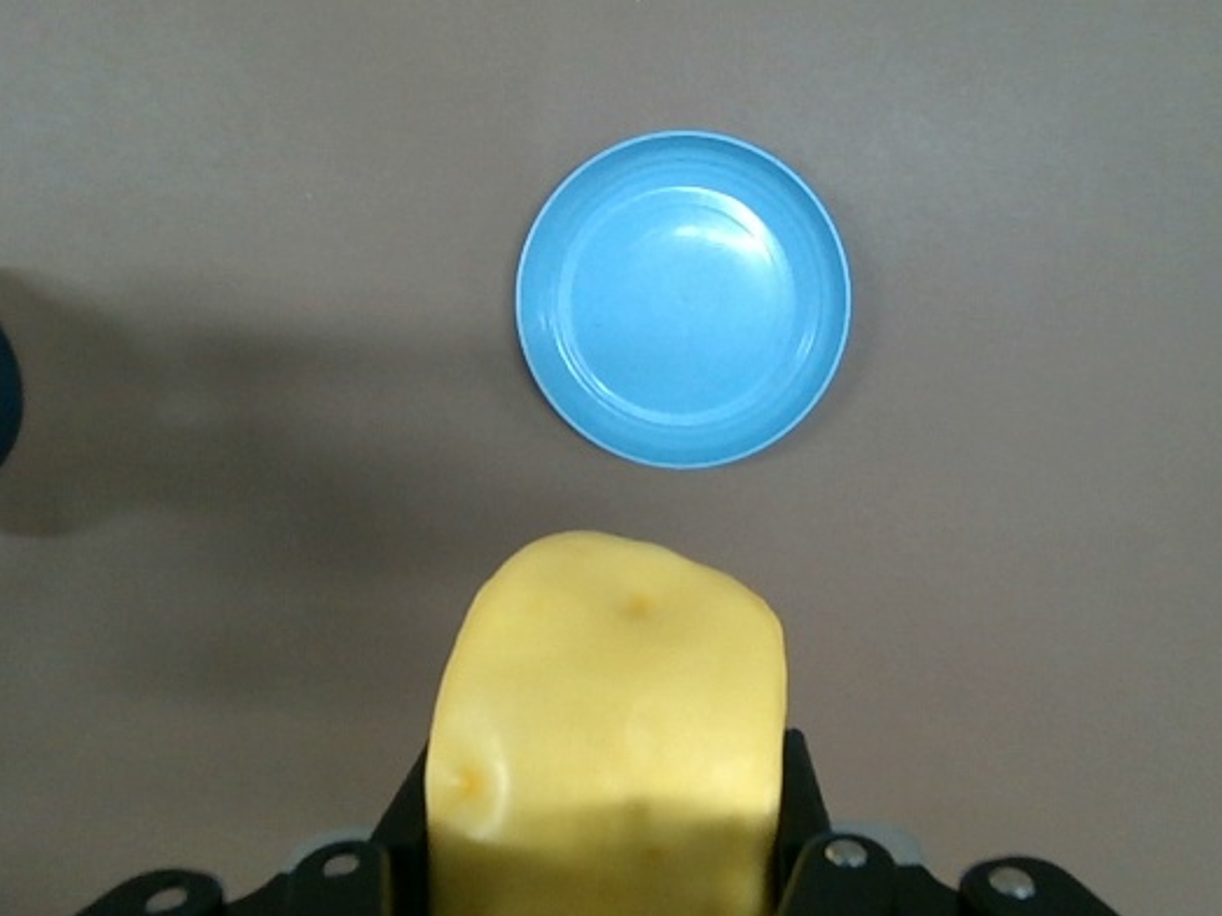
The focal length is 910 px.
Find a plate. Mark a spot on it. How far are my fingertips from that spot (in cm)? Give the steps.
Where the fingertips would meet: pixel (616, 772), depth ≈ 16.4 cm
Plate: pixel (683, 286), depth ≈ 54.4 cm
Forward = object depth - fingertip depth = 54.4 - 16.4 = 38.0 cm
Right of the fingertips ≈ 1.5 cm
Down from the fingertips ≈ -15.4 cm
Total distance = √(forward² + right² + down²) = √(38.0² + 1.5² + (-15.4)²) = 41.0 cm
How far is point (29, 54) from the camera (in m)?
0.532
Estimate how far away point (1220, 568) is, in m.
0.580
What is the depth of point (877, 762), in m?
0.615
